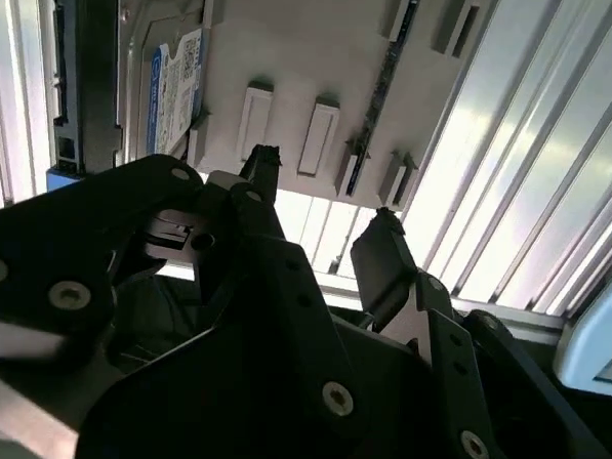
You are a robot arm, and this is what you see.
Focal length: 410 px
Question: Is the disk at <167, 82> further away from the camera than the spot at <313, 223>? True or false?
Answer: False.

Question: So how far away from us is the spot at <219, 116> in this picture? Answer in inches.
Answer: Roughly 11.2 inches.

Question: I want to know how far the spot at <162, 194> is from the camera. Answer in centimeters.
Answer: Roughly 9.4 centimeters.

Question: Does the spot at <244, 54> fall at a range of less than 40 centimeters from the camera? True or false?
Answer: True.

